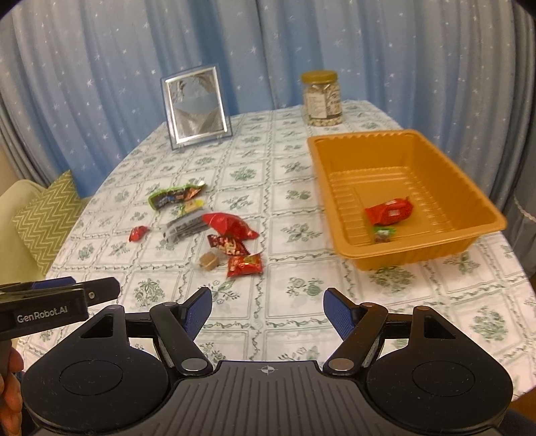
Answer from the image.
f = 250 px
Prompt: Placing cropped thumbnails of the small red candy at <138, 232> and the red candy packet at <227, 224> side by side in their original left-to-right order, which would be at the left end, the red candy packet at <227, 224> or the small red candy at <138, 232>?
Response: The small red candy

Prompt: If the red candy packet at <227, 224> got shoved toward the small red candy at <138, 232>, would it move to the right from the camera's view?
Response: No

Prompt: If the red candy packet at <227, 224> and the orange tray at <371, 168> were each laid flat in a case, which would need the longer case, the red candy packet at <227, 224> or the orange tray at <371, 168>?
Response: The orange tray

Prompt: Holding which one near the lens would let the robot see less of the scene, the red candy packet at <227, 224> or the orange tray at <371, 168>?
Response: The orange tray

